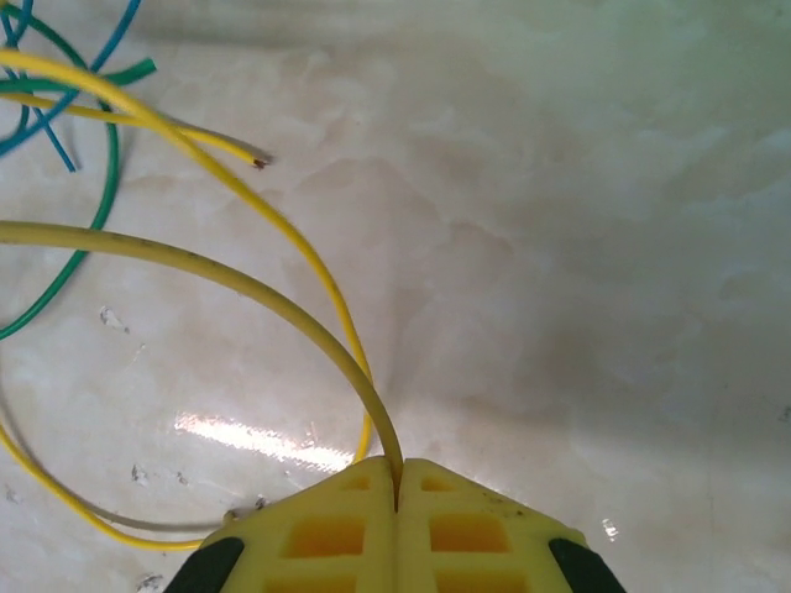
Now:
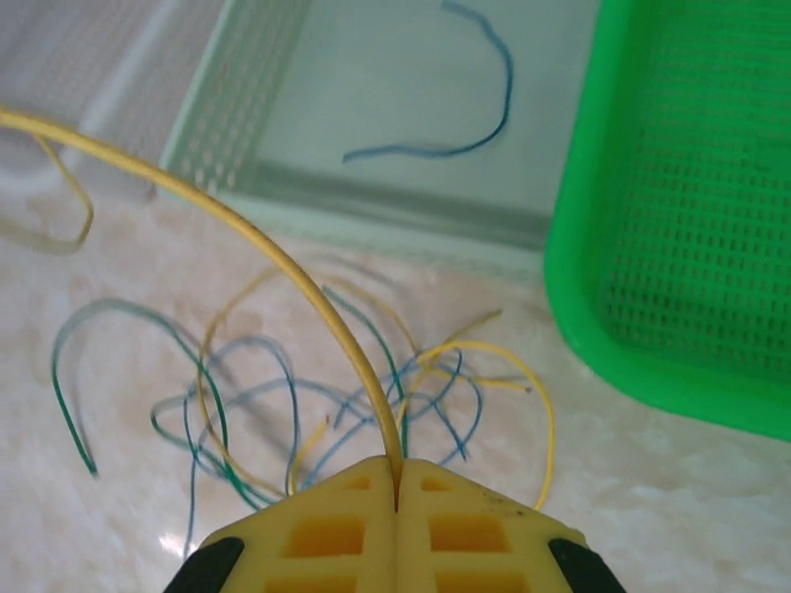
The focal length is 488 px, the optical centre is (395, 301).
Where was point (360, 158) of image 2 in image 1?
out of view
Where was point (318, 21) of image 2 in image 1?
out of view
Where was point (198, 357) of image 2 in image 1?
out of view
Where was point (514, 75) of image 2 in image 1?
out of view
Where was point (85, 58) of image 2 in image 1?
out of view
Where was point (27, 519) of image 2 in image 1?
out of view
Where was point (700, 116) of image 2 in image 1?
out of view
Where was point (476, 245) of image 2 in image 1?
out of view
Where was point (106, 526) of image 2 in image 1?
out of view
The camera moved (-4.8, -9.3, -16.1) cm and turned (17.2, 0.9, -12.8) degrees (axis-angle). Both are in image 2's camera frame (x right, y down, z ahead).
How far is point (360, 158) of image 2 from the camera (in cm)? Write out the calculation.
Match in image 1: out of view, so can't triangulate
Depth by eye: about 37.0 cm
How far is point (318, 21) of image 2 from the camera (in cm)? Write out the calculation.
Match in image 1: out of view, so can't triangulate
Depth by eye: about 40.9 cm
